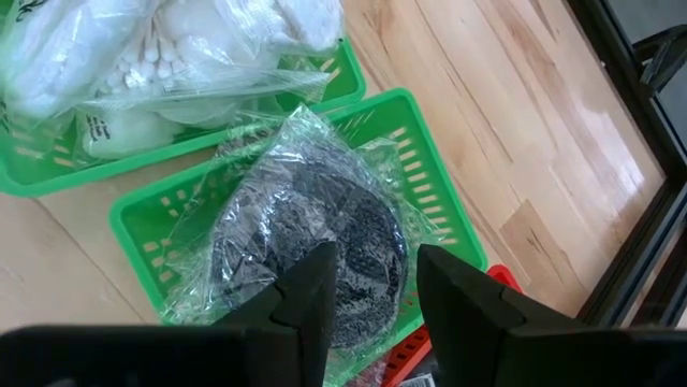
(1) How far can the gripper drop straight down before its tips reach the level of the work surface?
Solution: approximately 4 inches
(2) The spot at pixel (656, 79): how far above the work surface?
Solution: approximately 1 inch
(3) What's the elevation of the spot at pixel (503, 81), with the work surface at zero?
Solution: approximately 0 inches
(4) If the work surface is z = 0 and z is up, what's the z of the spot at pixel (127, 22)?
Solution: approximately 3 inches
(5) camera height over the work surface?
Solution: approximately 8 inches
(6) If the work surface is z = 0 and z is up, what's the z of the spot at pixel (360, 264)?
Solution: approximately 3 inches
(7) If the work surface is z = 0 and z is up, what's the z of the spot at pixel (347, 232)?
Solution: approximately 3 inches
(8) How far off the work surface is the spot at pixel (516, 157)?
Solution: approximately 0 inches
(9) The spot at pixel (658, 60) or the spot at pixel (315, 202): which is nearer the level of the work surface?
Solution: the spot at pixel (658, 60)
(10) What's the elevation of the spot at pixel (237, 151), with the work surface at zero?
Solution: approximately 2 inches
